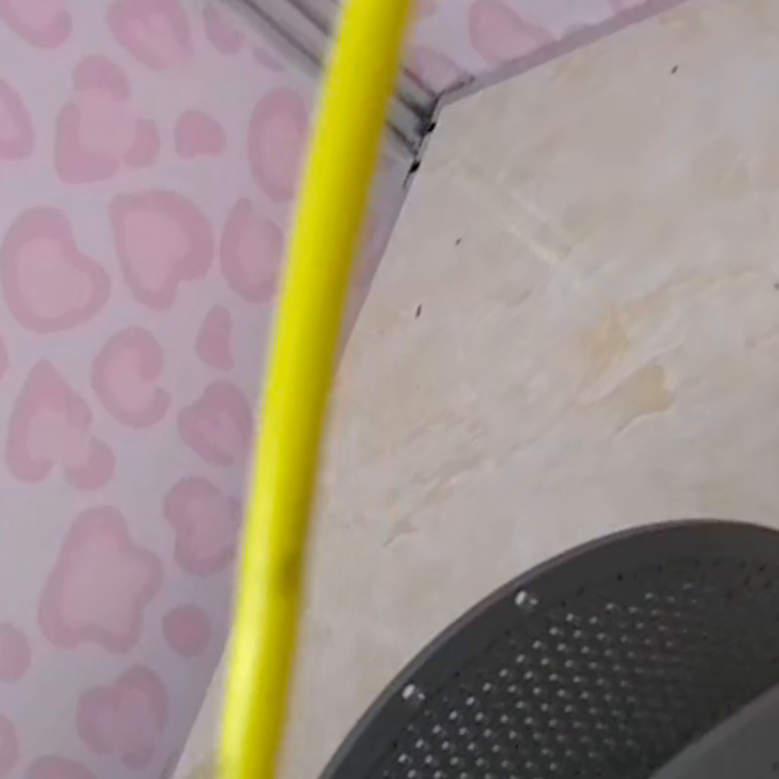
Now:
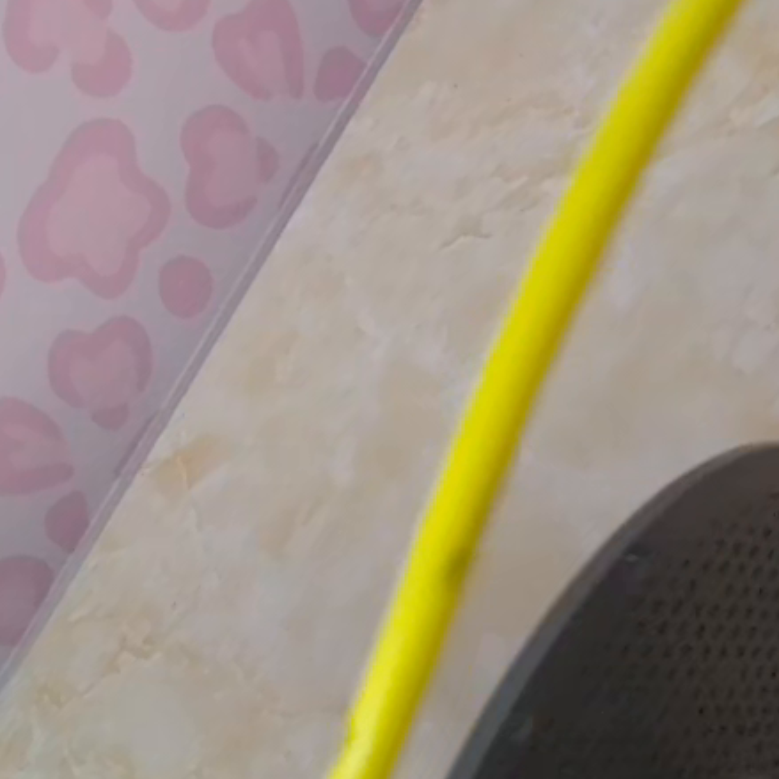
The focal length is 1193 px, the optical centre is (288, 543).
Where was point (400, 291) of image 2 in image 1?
[356, 591]
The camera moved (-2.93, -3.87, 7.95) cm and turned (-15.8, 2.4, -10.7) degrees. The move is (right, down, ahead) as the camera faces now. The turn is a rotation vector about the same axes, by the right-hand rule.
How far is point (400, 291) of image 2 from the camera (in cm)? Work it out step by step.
In image 1: (356, 591)
Lens distortion: small, but non-square pixels can throw off triangulation
Estimated depth ≈ 53.1 cm
